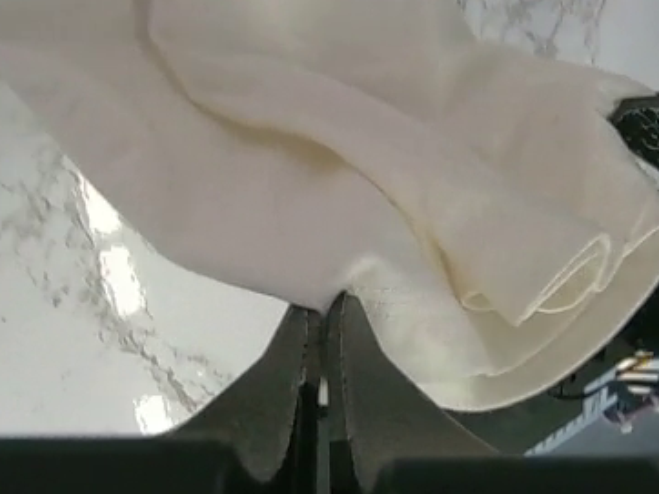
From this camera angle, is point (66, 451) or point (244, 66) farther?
point (244, 66)

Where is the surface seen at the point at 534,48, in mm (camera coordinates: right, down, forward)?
(105, -102, 363)

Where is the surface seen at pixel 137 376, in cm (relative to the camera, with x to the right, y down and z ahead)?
(-7.8, 5.2, 29.1)

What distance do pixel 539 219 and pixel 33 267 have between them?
173 mm

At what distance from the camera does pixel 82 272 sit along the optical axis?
0.859 feet

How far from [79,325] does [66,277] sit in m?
0.020

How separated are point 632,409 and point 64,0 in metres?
0.501

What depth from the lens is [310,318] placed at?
12.8cm

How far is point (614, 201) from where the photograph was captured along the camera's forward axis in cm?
20.8

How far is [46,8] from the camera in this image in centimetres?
22.3

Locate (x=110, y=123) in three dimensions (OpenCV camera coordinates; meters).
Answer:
(-0.069, -0.039, 0.223)

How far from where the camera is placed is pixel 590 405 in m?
0.516

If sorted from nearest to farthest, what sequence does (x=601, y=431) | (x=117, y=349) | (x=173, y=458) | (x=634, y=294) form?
(x=173, y=458), (x=634, y=294), (x=117, y=349), (x=601, y=431)

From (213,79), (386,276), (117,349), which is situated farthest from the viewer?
(117,349)

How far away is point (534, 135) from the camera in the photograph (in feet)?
0.782

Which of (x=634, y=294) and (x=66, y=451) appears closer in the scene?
(x=66, y=451)

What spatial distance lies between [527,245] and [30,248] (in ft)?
0.554

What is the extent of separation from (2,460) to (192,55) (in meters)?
0.226

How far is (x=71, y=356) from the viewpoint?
27.1 cm

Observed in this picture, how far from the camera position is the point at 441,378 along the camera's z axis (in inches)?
6.81

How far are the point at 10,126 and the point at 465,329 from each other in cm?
15.9

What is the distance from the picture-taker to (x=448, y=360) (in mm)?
174

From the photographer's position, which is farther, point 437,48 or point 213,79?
point 437,48
